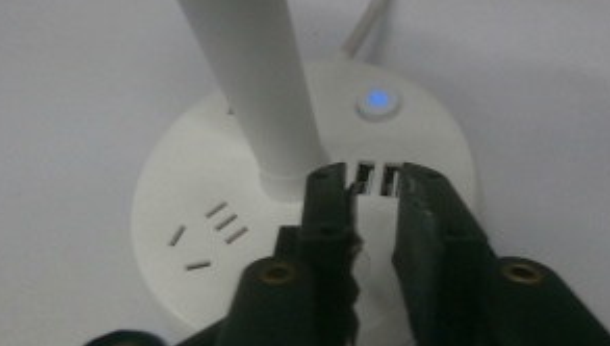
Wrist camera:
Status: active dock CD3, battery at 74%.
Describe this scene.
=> A dark two-jawed gripper reaches over a white device resting on a pale surface. The device has a thick upright pole, power sockets, USB ports and a glowing button, with a cable running out behind it.
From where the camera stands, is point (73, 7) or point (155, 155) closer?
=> Point (155, 155).
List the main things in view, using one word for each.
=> Gripper, base, pole, button, sockets, cable
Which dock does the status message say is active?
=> The active dock is CD3.
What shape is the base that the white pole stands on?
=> Round, like a disc
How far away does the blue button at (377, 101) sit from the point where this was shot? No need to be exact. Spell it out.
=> Six inches.
